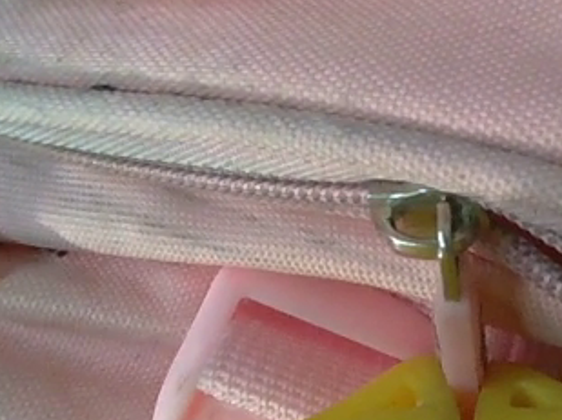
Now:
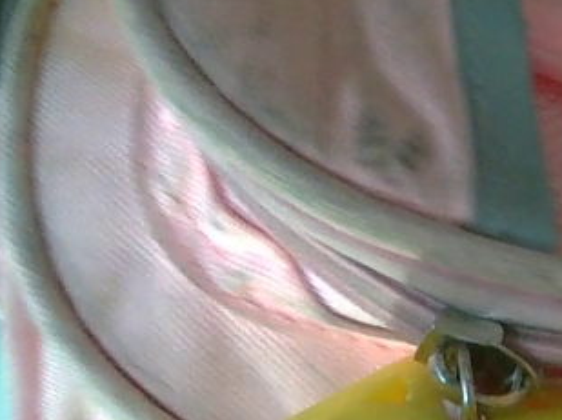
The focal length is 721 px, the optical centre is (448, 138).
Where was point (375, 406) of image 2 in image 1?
on the gripper
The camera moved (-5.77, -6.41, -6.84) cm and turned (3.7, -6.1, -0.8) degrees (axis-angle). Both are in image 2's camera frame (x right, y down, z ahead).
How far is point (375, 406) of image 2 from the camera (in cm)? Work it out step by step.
Same point in image 1: it moves with the camera, so can't triangulate
Estimated depth ≈ 7.8 cm
